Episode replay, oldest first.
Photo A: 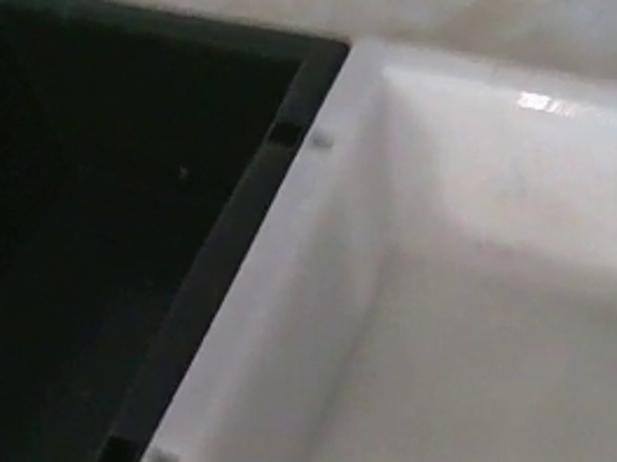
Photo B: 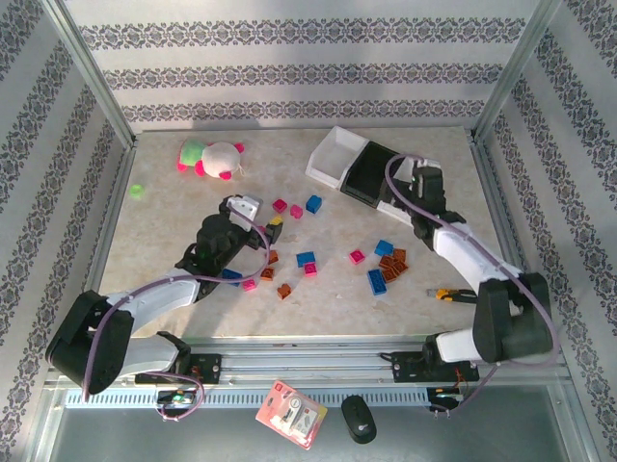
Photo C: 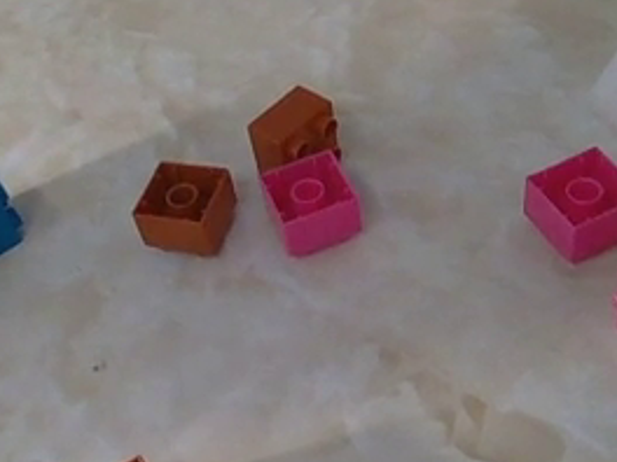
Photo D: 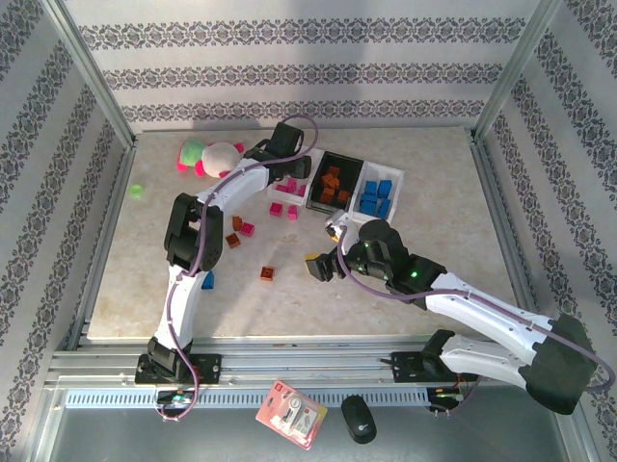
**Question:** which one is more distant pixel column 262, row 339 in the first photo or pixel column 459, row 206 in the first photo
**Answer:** Pixel column 459, row 206 in the first photo

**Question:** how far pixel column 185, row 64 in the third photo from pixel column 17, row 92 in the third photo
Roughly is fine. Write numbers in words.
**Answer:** Three inches

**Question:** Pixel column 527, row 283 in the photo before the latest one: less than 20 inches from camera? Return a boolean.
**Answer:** True

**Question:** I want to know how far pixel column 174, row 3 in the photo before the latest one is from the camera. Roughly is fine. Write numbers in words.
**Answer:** Twenty inches

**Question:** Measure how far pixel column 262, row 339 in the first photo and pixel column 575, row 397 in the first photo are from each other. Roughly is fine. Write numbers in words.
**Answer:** Four inches

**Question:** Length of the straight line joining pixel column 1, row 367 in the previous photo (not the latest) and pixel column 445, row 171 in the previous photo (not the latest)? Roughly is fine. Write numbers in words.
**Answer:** Eight inches

